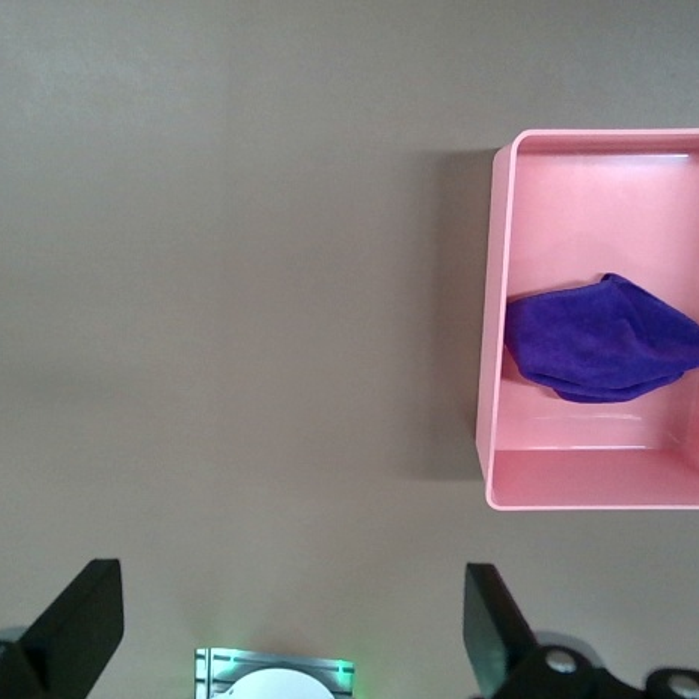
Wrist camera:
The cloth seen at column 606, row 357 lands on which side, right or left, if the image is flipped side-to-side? Left
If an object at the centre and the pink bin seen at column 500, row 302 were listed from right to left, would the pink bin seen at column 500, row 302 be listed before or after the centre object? Before
